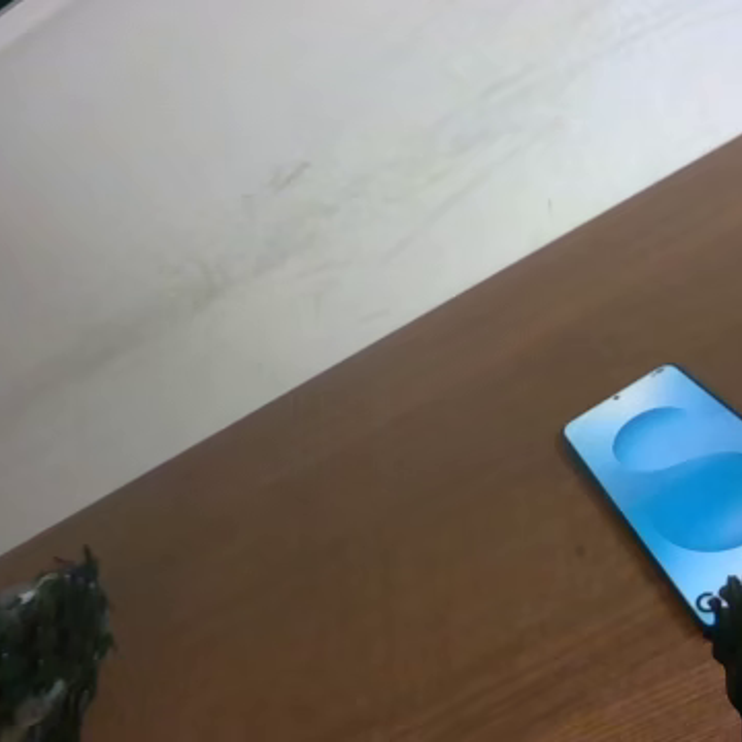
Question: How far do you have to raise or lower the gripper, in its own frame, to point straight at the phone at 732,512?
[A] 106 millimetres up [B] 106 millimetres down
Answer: B

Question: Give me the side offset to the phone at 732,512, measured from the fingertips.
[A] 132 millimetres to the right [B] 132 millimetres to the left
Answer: A

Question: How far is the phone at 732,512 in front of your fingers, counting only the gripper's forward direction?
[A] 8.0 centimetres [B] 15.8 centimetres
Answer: B

